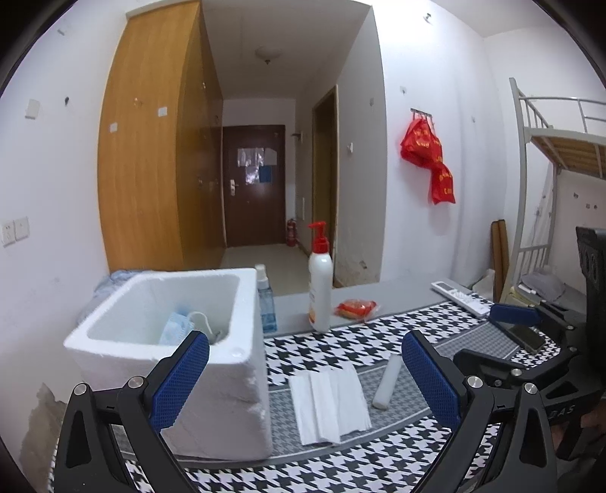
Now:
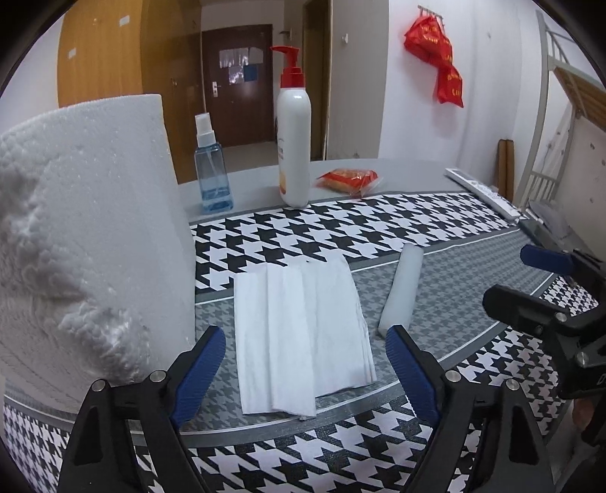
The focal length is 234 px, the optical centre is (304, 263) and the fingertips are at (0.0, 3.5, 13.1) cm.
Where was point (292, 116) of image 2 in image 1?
[321, 275]
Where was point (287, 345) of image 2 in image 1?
[324, 412]
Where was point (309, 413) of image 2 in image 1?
[337, 442]
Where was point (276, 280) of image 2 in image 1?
[315, 380]
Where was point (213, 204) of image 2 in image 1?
[263, 327]
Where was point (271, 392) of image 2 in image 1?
[319, 433]
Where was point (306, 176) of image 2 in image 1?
[328, 313]
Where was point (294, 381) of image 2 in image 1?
[329, 429]
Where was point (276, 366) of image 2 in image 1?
[320, 422]
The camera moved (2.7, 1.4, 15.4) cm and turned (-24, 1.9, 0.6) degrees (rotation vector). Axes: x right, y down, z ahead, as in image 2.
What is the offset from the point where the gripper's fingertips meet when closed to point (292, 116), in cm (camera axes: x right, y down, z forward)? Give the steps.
Match in image 1: (321, 275)
Lens distortion: too large to triangulate
Estimated depth ≈ 20.8 cm
Right of the camera ≈ -1.3 cm
Down from the camera ≈ -15.3 cm
Offset = (right, down, depth) − fingertips = (-1.3, -15.3, 20.8) − (0.0, 3.5, 13.1) = (-1.3, -18.8, 7.7) cm
Between the fingers? no
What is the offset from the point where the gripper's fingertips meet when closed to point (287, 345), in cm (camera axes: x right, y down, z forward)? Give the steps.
Match in image 1: (324, 412)
Lens distortion: too large to triangulate
Estimated depth ≈ 14.5 cm
Right of the camera ≈ -1.1 cm
Down from the camera ≈ 5.3 cm
Offset = (right, down, depth) − fingertips = (-1.1, 5.3, 14.5) − (0.0, 3.5, 13.1) = (-1.1, 1.8, 1.4) cm
Between the fingers? no
